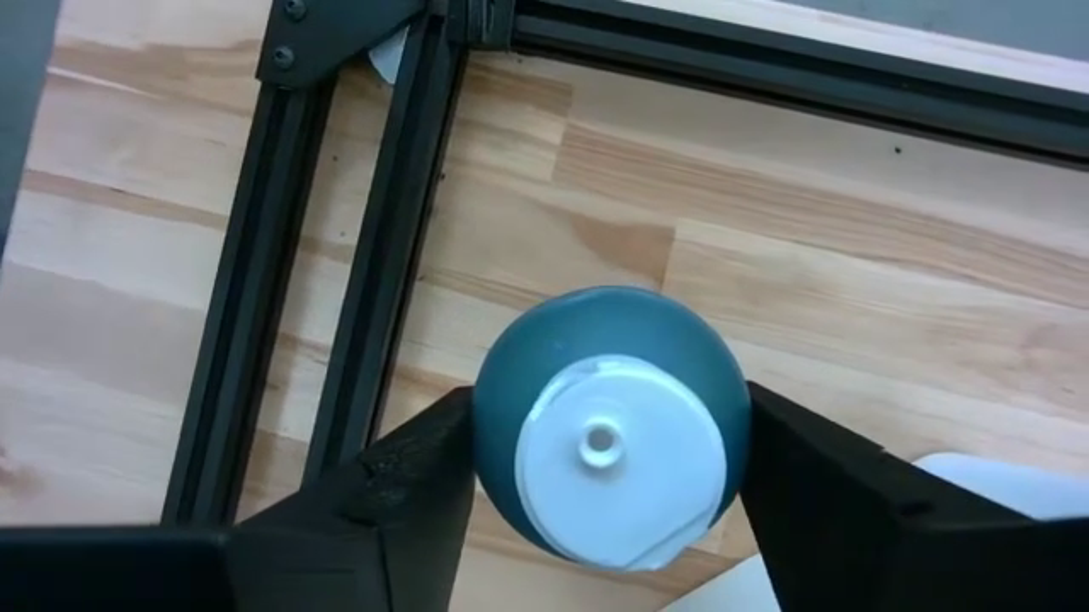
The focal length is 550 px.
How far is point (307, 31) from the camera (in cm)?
21.5
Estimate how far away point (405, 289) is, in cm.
23.0
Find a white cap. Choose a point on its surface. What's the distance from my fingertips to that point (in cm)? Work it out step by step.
Where the fingertips would meet: at (600, 408), depth ≈ 11.0 cm
White cap: at (618, 453), depth ≈ 7.9 cm
Ahead = object depth - fingertip depth = 7.9 - 11.0 = -3.1 cm
Right of the fingertips ≈ 0.0 cm
Down from the fingertips ≈ 0.1 cm
Straight-line distance = sqrt(ahead^2 + right^2 + down^2) = sqrt((-3.1)^2 + 0.0^2 + 0.1^2) = 3.1 cm
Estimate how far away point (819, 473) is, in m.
0.072
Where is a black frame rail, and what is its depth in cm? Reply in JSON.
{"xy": [1011, 118], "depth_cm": 20.9}
